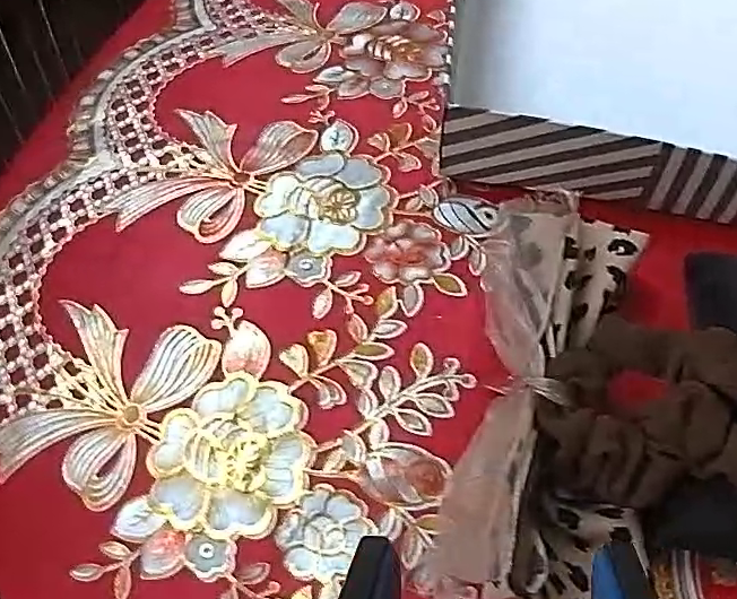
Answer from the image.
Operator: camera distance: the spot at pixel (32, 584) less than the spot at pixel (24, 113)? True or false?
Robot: True
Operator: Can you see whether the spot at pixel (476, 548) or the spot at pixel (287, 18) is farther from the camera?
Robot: spot at pixel (287, 18)
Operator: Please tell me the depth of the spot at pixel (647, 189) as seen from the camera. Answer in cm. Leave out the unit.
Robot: 24.3
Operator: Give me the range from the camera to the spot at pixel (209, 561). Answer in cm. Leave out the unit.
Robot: 18.7
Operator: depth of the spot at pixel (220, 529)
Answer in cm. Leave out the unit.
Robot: 19.3
